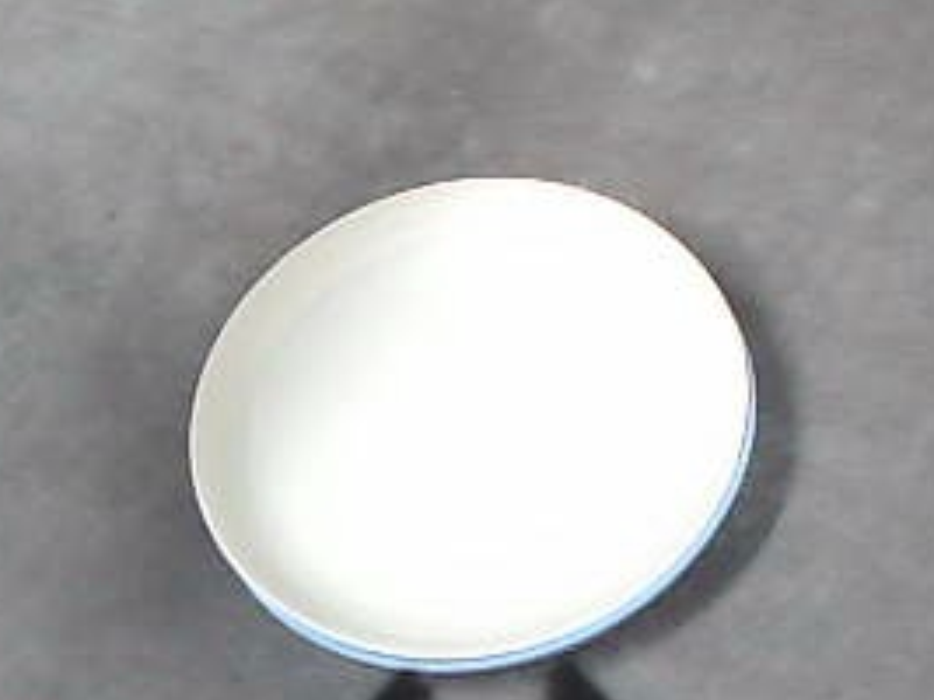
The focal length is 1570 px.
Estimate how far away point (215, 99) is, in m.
0.738
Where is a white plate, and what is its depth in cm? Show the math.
Position in the image: (470, 432)
Opposite edges: (223, 548), (723, 298)
Span in pixels = sqrt((723 - 223)^2 + (548 - 298)^2) = 559 px
True span ≈ 20.0 cm
Distance = focal length * true span / span in pixels = 1570 * 20.0 / 559 = 56.2 cm
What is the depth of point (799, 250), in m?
0.607
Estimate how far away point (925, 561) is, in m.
0.515
